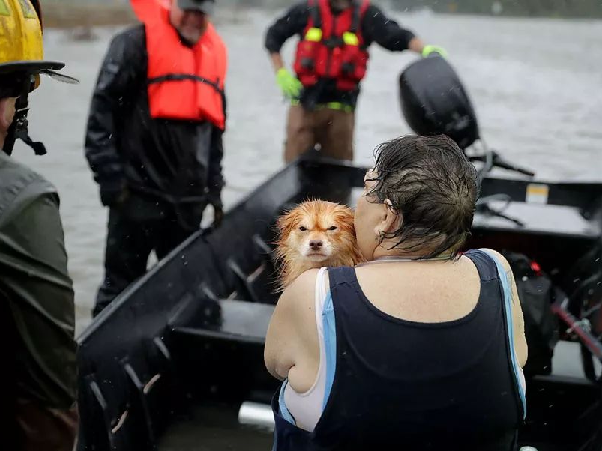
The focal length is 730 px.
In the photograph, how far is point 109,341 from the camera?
323 centimetres

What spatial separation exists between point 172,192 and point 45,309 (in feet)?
9.78

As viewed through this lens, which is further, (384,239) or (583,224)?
(583,224)

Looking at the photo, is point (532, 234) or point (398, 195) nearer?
point (398, 195)

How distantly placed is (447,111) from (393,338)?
3694 millimetres

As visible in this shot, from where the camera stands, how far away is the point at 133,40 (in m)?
4.21

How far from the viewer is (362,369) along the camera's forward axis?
5.30ft

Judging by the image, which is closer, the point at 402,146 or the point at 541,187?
the point at 402,146

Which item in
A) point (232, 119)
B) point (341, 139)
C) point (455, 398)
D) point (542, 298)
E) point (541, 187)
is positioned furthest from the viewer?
point (232, 119)

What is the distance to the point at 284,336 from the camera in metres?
1.74

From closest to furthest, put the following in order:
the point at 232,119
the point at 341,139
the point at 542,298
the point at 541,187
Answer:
the point at 542,298
the point at 541,187
the point at 341,139
the point at 232,119

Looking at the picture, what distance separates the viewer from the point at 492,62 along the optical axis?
25.2 metres

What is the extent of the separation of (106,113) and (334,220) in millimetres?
2158

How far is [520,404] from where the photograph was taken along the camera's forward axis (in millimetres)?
1754

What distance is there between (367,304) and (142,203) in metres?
3.06

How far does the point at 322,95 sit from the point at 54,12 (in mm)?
28063

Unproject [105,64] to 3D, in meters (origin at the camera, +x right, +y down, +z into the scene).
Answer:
(-1.12, -0.92, 4.15)

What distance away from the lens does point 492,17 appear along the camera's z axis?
53.6 m

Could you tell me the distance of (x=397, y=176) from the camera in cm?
172

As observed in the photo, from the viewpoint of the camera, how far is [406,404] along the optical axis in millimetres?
1649

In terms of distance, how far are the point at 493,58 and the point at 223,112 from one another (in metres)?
23.7

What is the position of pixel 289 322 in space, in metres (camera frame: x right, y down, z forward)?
(-0.03, 0.23, 1.72)

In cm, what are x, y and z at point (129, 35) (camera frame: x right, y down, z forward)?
(-100, -111, 424)
